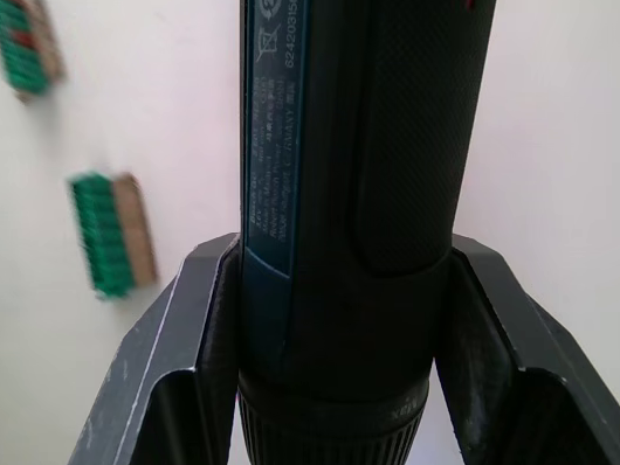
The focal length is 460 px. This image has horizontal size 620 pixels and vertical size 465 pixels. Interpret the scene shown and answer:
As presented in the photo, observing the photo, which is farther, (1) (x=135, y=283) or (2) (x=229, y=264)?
(1) (x=135, y=283)

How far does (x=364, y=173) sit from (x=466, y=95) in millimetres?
18

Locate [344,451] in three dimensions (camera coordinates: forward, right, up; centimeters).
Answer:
(7.7, 0.6, -3.6)

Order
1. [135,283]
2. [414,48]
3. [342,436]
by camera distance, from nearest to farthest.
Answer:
[414,48]
[342,436]
[135,283]

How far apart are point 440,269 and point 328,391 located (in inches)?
1.05

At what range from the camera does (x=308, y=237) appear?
2.52 inches

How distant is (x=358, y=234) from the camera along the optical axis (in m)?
0.06

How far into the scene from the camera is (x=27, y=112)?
0.20 meters

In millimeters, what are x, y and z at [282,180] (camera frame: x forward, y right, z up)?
(63, -4, 7)

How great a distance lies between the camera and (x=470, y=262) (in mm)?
77

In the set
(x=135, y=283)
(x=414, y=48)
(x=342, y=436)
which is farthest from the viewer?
(x=135, y=283)

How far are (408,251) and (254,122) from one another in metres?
0.03

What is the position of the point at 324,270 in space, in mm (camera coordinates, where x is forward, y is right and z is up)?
(66, 2, -5)

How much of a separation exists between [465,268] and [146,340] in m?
0.05

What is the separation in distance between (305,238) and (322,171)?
10 millimetres

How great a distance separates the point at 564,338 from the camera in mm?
65

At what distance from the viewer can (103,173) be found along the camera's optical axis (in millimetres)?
183

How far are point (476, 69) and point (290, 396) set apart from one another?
0.190 feet

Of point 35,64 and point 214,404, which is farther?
point 35,64

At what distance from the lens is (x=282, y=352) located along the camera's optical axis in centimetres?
7.3

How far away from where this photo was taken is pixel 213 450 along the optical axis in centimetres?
6.5

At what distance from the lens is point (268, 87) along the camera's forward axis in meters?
0.06

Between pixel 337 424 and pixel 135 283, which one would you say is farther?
pixel 135 283
